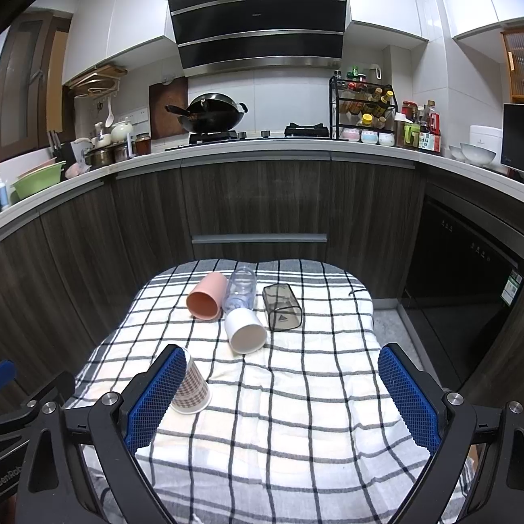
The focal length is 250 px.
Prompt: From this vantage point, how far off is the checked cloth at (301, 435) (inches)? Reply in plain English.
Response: The z-distance from the camera to the checked cloth at (301, 435) is 11.8 inches.

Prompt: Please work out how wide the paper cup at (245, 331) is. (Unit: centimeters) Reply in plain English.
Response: For the paper cup at (245, 331), the width is 6.2 centimeters.

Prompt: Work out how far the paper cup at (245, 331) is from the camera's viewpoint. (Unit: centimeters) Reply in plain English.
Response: The paper cup at (245, 331) lies at roughly 41.3 centimeters from the camera.

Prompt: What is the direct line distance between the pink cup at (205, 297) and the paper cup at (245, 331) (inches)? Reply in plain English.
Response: The Euclidean distance from the pink cup at (205, 297) to the paper cup at (245, 331) measures 6.3 inches.

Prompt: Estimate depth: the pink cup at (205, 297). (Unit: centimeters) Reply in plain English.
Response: The distance from the camera to the pink cup at (205, 297) is 52.4 centimeters.

